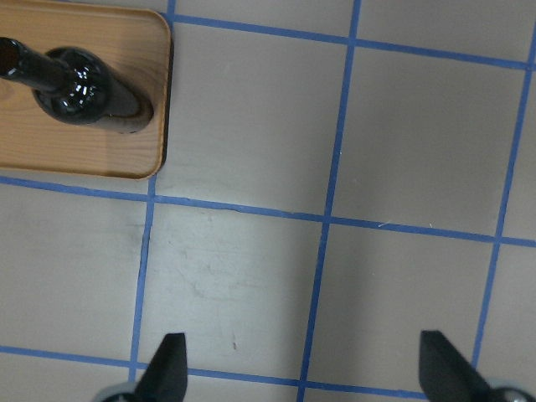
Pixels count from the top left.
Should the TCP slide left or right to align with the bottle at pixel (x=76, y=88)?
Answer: left
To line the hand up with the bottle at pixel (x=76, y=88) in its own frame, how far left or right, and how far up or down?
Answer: left by 18.0 cm / up by 13.7 cm
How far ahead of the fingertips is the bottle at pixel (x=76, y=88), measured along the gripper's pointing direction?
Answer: approximately 18.8 cm
